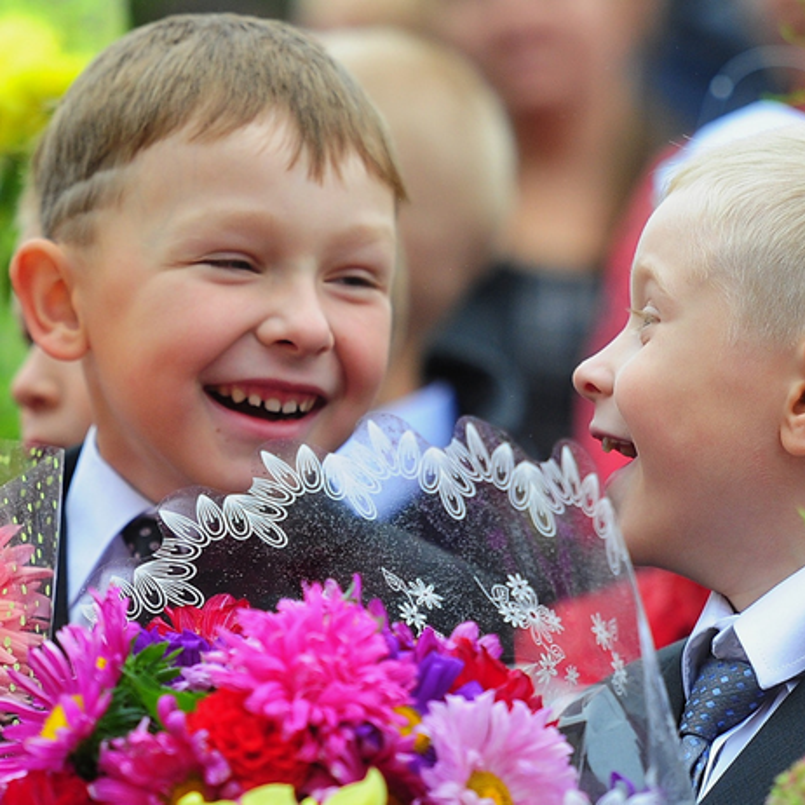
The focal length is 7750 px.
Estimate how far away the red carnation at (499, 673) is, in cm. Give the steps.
Edges: (452, 684), (542, 707)
Actual span ≈ 3.5 cm
Apparent span = √((542 - 452)² + (707 - 684)²) = 93 px
Depth = focal length × actual span / apparent span = 7750 × 3.5 / 93 = 291.7 cm
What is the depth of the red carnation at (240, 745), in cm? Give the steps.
Edges: (211, 692), (296, 786)
Actual span ≈ 4.6 cm
Apparent span = √((296 - 211)² + (786 - 692)²) = 127 px
Depth = focal length × actual span / apparent span = 7750 × 4.6 / 127 = 280.7 cm
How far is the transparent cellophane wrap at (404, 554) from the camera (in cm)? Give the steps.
Edges: (118, 580), (694, 804)
Actual span ≈ 23.4 cm
Apparent span = √((694 - 118)² + (804 - 580)²) = 618 px
Depth = focal length × actual span / apparent span = 7750 × 23.4 / 618 = 293.4 cm
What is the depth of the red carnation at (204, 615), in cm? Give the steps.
Edges: (146, 629), (248, 602)
Actual span ≈ 4.0 cm
Apparent span = √((248 - 146)² + (629 - 602)²) = 106 px
Depth = focal length × actual span / apparent span = 7750 × 4.0 / 106 = 292.5 cm
